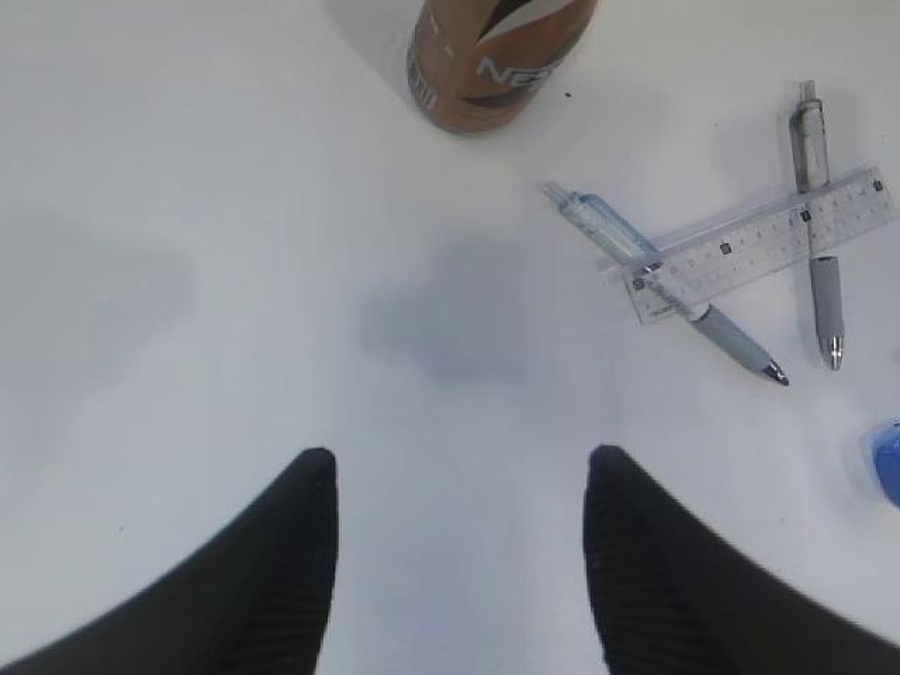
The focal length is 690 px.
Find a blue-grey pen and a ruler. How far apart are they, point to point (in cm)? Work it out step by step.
Blue-grey pen: pixel (598, 221), depth ≈ 31.7 cm
Ruler: pixel (720, 259), depth ≈ 32.8 cm
Gap across the image ≈ 6.2 cm
Depth gap = 32.8 - 31.7 = 1.1 cm
Total distance = sqrt(gap across the image^2 + depth gap^2) = sqrt(6.2^2 + 1.1^2) = 6.3 cm
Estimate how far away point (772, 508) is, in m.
0.329
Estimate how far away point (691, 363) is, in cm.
32.8
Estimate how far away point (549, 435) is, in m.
0.306
